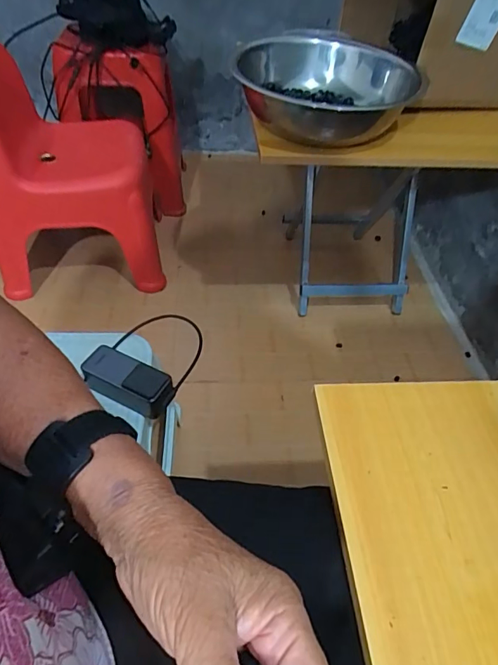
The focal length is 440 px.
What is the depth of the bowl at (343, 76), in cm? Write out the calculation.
Edges: (235, 58), (419, 95)
Real span ≈ 35.0 cm
Span in pixels = √((419 − 235)² + (95 − 58)²) = 188 px
Distance from the camera = focal length × real span ÷ span in pixels = 440 × 35.0 ÷ 188 = 81.9 cm
